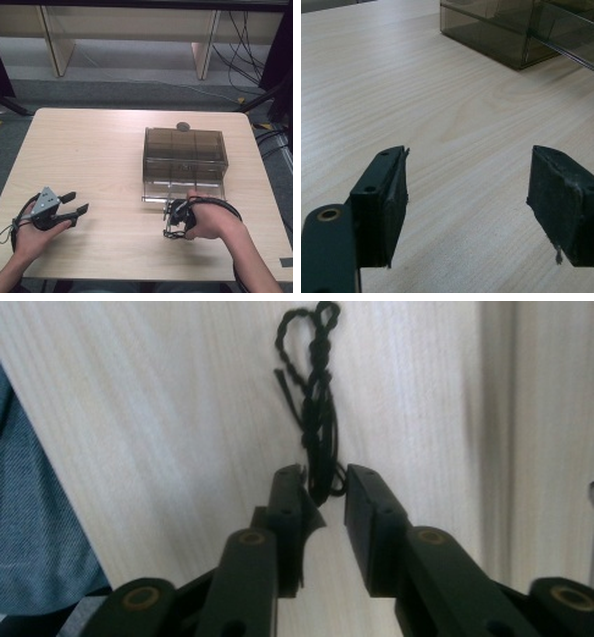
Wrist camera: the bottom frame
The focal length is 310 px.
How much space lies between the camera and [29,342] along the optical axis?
0.11 m

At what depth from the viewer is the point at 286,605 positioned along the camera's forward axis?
0.460 feet

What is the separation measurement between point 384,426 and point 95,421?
109 millimetres

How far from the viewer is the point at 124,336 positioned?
106mm

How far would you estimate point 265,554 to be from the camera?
65 millimetres

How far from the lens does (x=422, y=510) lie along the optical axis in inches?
4.94

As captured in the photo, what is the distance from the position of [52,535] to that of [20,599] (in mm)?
56

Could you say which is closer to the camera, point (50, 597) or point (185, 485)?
point (185, 485)

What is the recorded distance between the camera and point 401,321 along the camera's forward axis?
104mm

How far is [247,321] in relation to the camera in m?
0.10

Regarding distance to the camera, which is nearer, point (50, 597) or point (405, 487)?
point (405, 487)

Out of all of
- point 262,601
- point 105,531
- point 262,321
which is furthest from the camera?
point 105,531

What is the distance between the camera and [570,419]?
114 mm

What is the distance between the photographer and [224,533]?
5.08 inches

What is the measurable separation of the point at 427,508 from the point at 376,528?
6.2 centimetres

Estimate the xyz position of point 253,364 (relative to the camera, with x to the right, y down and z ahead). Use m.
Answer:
(-0.016, -0.037, 0.108)

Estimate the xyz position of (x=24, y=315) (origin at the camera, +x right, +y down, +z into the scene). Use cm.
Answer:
(-9.3, -5.3, 10.4)

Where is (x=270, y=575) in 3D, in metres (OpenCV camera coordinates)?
(-0.005, 0.021, 0.059)

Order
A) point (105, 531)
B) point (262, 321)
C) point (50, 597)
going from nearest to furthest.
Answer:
point (262, 321) < point (105, 531) < point (50, 597)

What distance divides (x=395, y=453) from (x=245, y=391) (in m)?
0.06

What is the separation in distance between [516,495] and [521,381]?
0.148 feet

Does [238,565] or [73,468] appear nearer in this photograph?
[238,565]

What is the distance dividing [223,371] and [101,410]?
0.161 feet
